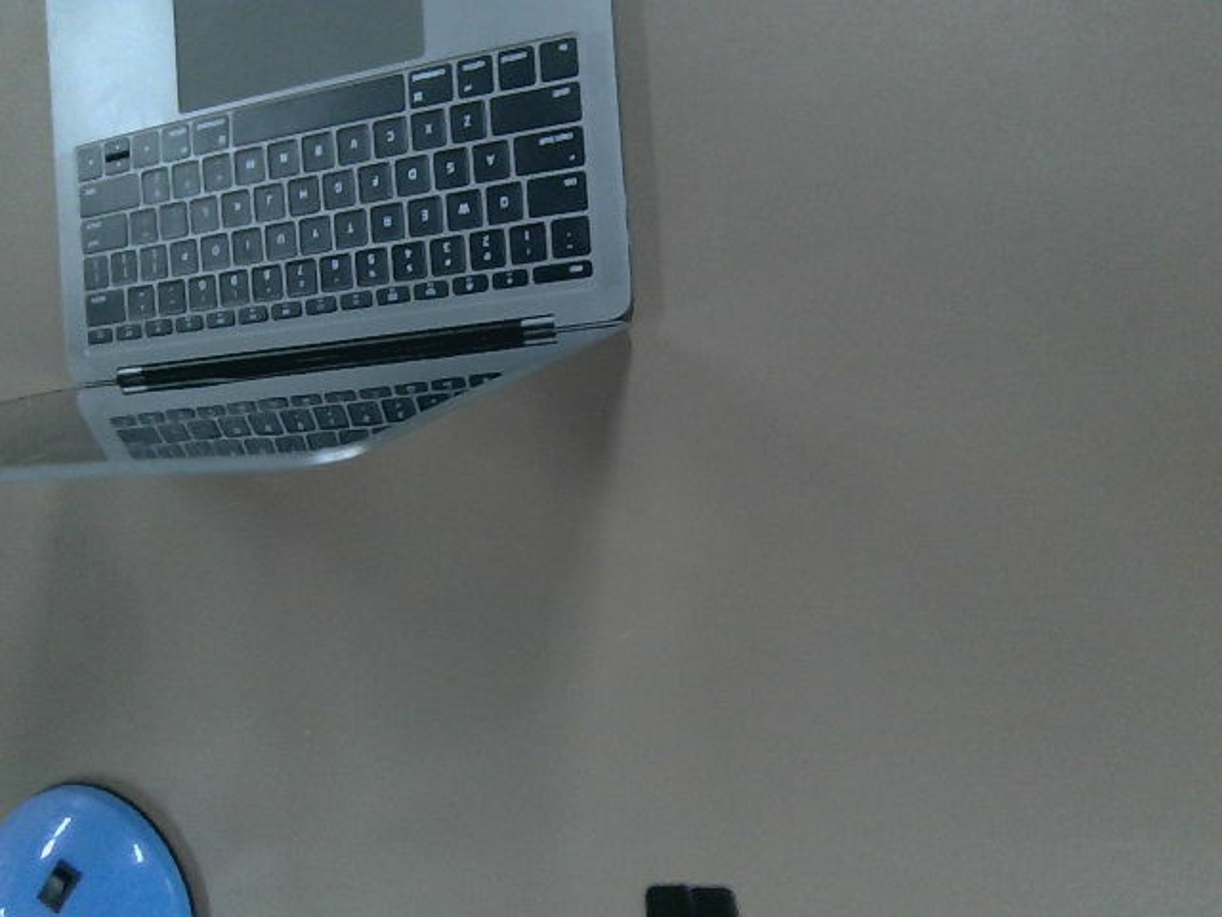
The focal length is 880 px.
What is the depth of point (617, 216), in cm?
35.8
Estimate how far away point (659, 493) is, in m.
0.363
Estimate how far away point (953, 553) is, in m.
0.328
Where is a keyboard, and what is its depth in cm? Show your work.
Position in the image: (426, 182)
Edge pixels: (314, 92), (353, 311)
Apparent size = √((353 − 314)² + (311 − 92)²) = 222 px
Real size ≈ 10.2 cm
Distance from the camera = focal length × real size / apparent size = 880 × 10.2 / 222 = 40.4 cm
